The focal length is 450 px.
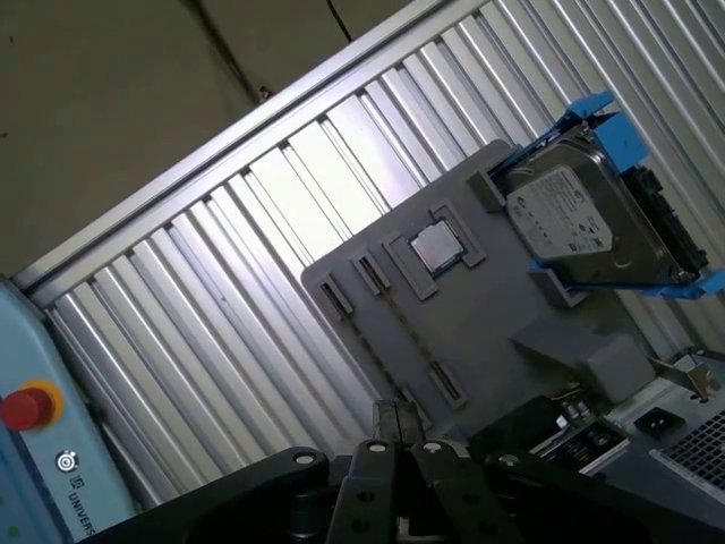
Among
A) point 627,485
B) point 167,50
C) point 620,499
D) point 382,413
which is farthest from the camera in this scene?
point 167,50

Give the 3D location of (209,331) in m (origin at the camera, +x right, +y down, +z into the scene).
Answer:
(-0.130, 0.046, 0.376)

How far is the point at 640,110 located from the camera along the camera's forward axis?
0.380 meters

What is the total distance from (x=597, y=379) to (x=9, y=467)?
1.382ft

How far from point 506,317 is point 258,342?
20.8 cm

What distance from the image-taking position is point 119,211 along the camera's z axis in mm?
371

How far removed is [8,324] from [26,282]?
5.0 cm

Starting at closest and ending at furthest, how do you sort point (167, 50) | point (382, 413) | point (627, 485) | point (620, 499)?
point (620, 499)
point (382, 413)
point (627, 485)
point (167, 50)

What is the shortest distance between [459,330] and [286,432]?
169 mm

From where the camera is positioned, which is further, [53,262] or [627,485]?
[53,262]

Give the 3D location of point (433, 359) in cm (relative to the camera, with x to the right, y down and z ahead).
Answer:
(5.8, 6.8, 36.9)

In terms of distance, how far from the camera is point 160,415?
14.79 inches

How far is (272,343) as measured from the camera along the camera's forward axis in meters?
0.376

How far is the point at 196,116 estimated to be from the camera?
0.967 metres

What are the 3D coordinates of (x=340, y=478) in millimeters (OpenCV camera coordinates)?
(-6, 49, 109)

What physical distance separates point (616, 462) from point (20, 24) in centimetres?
132.0

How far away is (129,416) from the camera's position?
0.375 m

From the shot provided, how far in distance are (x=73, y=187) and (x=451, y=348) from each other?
0.964 meters

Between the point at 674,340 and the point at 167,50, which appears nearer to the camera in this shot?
the point at 674,340

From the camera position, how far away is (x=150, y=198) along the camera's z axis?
0.371 m

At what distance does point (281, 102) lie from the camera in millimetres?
374

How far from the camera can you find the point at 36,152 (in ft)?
3.181
